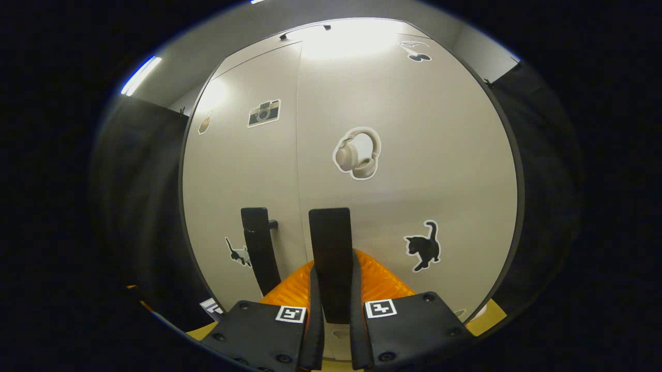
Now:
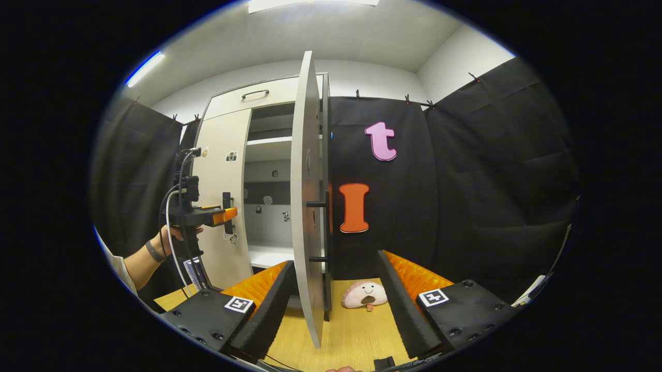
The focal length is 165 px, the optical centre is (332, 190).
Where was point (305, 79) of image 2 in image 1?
moved
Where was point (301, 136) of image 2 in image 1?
moved
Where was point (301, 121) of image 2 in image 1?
moved
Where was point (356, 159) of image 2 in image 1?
hidden
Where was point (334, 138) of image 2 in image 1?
hidden
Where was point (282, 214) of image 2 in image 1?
hidden
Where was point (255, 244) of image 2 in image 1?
hidden
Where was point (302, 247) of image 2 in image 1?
moved
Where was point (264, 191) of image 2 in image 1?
hidden
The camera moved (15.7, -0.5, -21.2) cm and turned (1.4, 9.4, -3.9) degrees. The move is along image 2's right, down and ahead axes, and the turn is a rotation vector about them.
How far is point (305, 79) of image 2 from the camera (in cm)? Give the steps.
In image 1: it moved, so can't triangulate
Depth by eye ~ 12.9 cm
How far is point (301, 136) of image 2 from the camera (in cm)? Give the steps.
In image 1: it moved, so can't triangulate
Depth by eye ~ 12.6 cm
